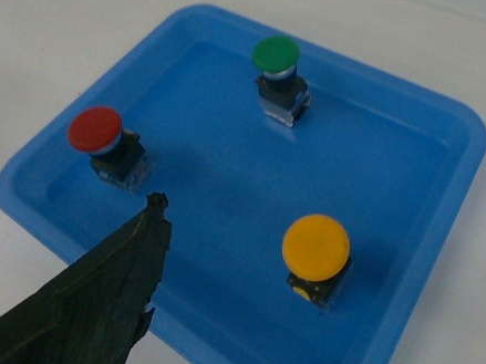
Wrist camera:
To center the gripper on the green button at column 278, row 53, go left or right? left
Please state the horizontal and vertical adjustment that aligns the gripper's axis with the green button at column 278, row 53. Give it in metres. left by 0.034, down by 0.056
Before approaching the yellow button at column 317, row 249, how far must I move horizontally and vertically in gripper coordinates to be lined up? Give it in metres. left by 0.004, down by 0.117
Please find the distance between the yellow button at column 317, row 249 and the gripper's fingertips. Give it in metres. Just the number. 0.156
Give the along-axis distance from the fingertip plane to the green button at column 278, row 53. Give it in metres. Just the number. 0.245
